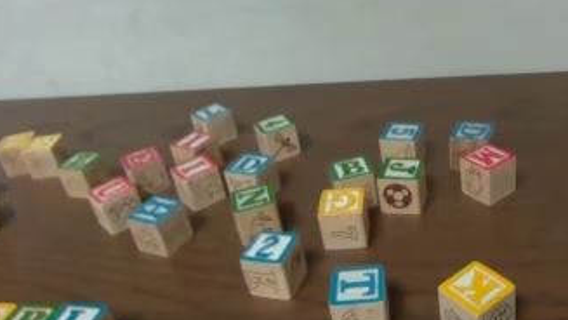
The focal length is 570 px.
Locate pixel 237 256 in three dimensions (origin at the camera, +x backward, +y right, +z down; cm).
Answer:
(-40.6, -3.1, 6.8)

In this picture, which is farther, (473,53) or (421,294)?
(473,53)

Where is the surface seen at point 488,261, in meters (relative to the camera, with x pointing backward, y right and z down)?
(-0.343, 0.131, 0.065)

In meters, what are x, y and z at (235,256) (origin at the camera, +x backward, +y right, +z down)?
(-0.406, -0.032, 0.068)

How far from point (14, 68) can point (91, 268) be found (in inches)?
17.32

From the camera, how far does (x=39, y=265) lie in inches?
17.64

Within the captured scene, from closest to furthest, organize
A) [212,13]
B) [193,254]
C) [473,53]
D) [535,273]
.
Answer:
[535,273] → [193,254] → [473,53] → [212,13]

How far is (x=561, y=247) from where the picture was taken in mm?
339

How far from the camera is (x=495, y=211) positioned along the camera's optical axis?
385 millimetres

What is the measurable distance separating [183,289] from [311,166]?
0.16m

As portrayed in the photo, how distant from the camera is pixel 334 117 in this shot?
0.56 meters

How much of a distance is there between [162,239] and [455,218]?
20.8 centimetres

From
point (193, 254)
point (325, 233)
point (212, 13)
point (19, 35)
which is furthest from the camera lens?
point (19, 35)

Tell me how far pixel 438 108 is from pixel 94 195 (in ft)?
1.03

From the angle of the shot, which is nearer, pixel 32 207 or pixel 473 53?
pixel 32 207

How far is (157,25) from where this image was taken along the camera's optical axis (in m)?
0.68

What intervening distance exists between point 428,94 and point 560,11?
0.16 meters

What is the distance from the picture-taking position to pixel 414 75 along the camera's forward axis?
613mm

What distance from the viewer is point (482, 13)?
0.56 meters

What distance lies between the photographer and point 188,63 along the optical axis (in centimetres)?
69.1

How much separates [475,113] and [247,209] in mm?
248

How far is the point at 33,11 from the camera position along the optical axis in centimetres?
71.7

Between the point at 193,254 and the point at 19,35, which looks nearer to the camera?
the point at 193,254
